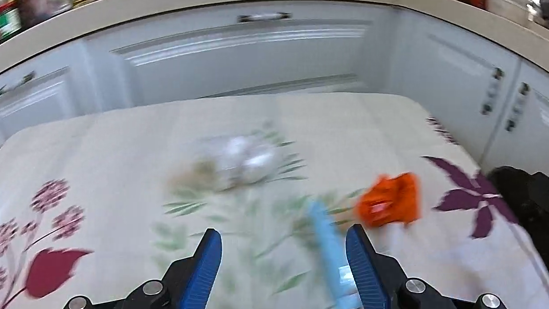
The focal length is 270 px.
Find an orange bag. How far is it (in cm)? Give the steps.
Location: (391, 199)
Edges: (385, 175), (389, 222)
Apparent span = √((389 − 385)² + (222 − 175)²) = 47 px
Real span ≈ 3.7 cm
Distance from the camera = focal length × real span ÷ apparent span = 270 × 3.7 ÷ 47 = 21.3 cm
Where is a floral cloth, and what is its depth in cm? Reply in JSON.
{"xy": [88, 205], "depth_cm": 22.1}
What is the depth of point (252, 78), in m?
0.633
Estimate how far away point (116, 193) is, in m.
0.236
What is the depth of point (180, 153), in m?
0.285
